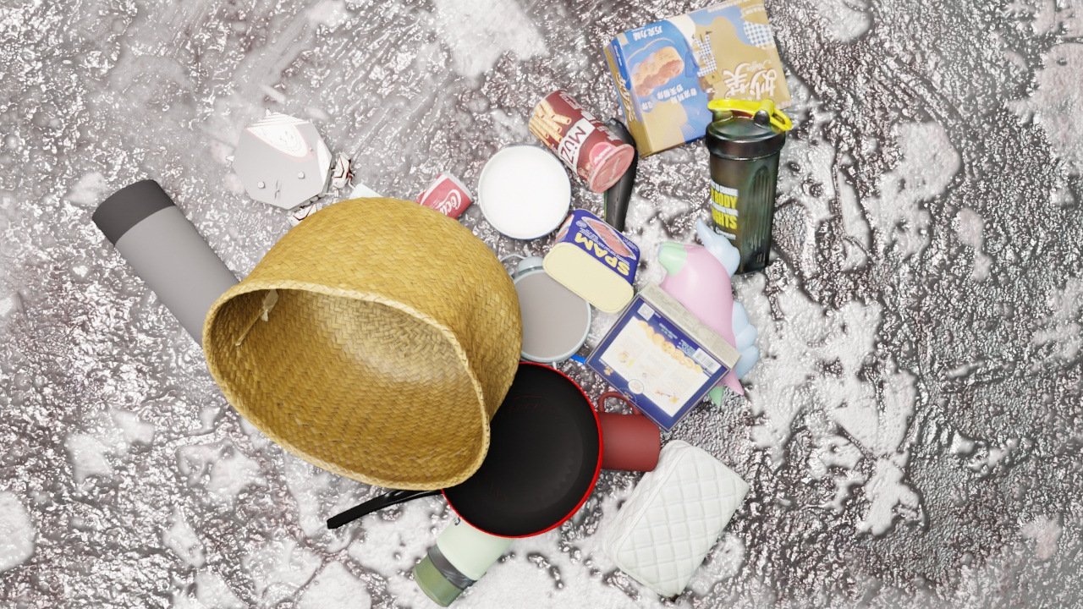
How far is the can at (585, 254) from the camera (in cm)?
98.4
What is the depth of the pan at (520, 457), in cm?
94.7
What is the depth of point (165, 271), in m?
0.870
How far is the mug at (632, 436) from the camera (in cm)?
102.3
